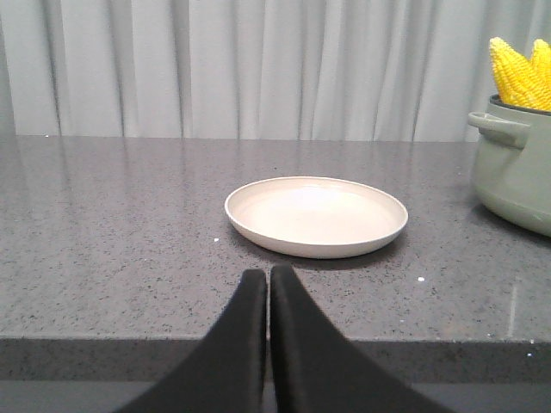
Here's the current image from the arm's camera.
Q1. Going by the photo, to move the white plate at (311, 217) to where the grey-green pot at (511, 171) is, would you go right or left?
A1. Right.

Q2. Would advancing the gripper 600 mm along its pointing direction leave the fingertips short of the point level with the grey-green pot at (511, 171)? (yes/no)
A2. No.

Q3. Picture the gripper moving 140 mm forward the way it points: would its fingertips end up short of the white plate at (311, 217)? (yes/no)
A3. Yes.

